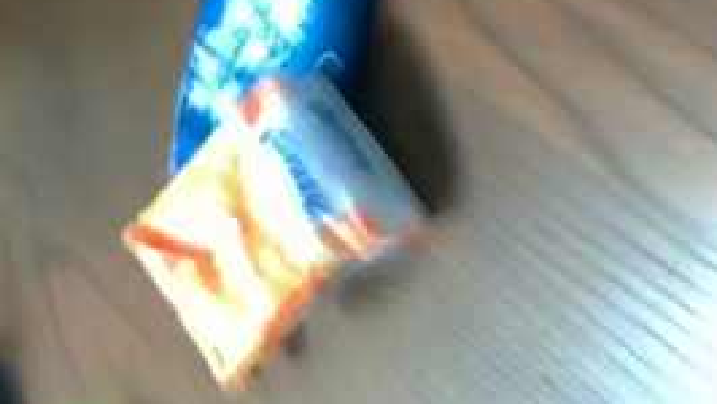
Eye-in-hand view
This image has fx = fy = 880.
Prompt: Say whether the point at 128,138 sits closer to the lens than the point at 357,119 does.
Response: No

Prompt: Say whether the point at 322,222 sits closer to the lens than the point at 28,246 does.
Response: Yes

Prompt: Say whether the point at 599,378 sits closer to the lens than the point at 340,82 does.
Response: Yes

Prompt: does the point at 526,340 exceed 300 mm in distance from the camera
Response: No

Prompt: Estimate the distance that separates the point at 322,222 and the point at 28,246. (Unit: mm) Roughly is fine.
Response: 299 mm

